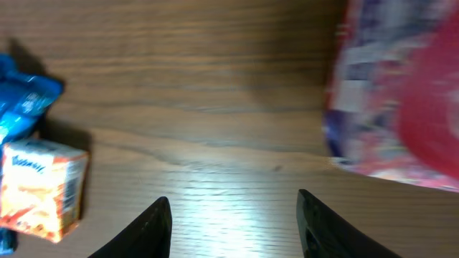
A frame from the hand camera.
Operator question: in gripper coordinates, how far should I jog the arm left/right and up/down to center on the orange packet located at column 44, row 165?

left 134 mm, down 24 mm

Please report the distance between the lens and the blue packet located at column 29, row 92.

about 178 mm

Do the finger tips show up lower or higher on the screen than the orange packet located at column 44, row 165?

lower

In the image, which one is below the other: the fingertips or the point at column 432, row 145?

the fingertips

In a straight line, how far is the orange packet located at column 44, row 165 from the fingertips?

about 153 mm

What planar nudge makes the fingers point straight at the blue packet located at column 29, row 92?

left 154 mm, up 22 mm

